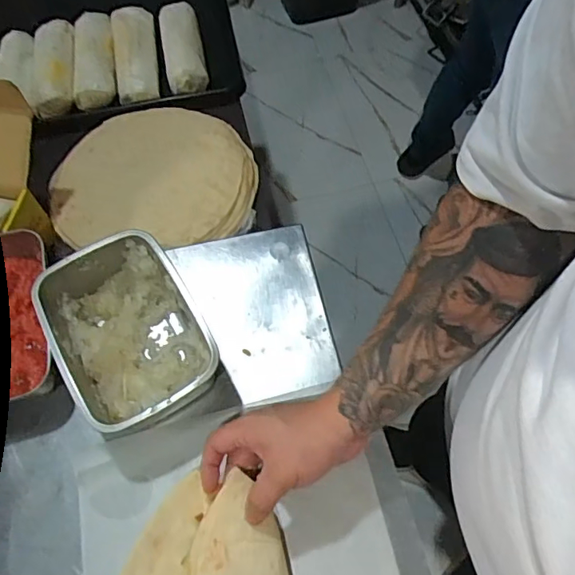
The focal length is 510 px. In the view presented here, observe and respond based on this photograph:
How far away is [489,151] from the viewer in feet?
1.150

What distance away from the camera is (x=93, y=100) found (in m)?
0.739

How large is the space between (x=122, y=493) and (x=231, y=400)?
0.133 meters

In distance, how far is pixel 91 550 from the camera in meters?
0.463

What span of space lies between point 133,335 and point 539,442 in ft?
1.316

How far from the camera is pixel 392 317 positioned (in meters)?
0.395

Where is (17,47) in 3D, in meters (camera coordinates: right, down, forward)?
(-0.397, -0.352, 0.751)

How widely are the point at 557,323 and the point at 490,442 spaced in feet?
0.295

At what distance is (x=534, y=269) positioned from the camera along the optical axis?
36.2cm

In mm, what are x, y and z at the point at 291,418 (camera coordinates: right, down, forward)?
(3, 106, 413)

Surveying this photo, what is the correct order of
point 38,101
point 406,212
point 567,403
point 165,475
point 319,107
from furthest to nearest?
1. point 319,107
2. point 406,212
3. point 38,101
4. point 165,475
5. point 567,403

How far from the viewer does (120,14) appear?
31.04 inches

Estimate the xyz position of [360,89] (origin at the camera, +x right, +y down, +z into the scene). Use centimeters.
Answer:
(24.3, -65.7, 170.2)

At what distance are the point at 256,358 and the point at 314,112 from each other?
1327mm

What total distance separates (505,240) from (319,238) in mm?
1125

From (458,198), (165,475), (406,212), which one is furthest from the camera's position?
(406,212)

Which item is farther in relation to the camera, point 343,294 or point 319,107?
point 319,107

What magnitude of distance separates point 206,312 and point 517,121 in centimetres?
37.0

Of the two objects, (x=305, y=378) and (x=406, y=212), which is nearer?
(x=305, y=378)

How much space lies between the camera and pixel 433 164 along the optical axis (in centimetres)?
161.1

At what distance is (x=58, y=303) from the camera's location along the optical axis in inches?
20.70

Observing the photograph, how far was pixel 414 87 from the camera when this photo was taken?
1.740 meters

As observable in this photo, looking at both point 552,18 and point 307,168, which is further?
point 307,168
